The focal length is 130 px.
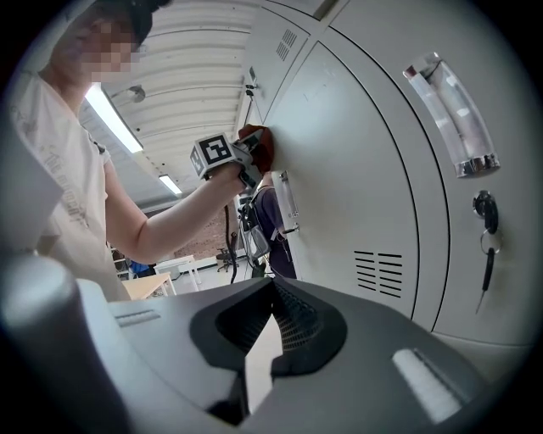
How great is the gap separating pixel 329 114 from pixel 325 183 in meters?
0.10

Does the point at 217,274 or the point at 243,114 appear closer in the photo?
the point at 243,114

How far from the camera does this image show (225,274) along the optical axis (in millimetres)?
3776

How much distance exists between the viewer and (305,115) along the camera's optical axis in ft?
0.61

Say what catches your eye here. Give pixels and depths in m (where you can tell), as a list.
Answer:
- clear curved pull handle (450, 119)
- pale grey metal locker door (356, 169): 0.138 m

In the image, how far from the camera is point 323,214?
21.6 centimetres

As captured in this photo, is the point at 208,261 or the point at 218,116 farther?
the point at 208,261

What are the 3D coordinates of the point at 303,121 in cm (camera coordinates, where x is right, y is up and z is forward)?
(5.3, 16.6, 19.5)

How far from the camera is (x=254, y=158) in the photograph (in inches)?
12.31

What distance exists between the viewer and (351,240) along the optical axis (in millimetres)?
172

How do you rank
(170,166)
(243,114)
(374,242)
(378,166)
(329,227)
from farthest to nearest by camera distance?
(170,166)
(243,114)
(329,227)
(374,242)
(378,166)

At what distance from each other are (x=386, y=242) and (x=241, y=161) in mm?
285

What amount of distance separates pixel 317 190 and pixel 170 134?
8.826 feet

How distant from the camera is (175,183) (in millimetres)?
2929

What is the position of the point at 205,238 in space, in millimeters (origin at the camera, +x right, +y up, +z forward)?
(-2158, -751, 3786)

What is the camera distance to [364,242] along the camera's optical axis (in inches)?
5.96

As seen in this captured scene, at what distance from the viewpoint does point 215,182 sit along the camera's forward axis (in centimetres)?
24.5

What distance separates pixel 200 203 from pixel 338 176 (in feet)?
0.82
